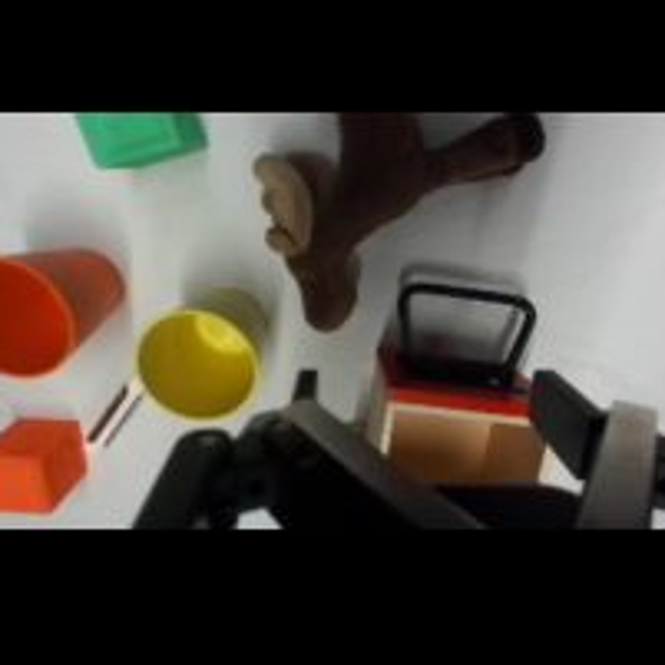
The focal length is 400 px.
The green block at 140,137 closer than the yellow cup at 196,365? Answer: Yep.
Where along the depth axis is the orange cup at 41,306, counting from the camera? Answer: 31.4 cm.
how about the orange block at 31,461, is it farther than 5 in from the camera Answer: Yep.
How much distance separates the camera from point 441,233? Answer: 30.2 cm.
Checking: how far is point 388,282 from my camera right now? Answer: 31.8 cm.
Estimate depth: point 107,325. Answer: 34.0 cm.
